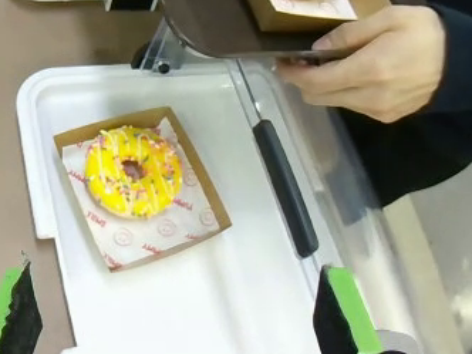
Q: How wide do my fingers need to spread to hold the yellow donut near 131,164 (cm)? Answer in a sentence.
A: The real width of the yellow donut near 131,164 is roughly 9.3 cm.
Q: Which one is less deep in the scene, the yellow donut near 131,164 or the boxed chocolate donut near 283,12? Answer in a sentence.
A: Of the two, the yellow donut near 131,164 and the boxed chocolate donut near 283,12, the one nearest the camera is the boxed chocolate donut.
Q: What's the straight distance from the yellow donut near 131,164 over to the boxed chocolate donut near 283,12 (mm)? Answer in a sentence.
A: A straight line from the yellow donut near 131,164 to the boxed chocolate donut near 283,12 would be 206 mm long.
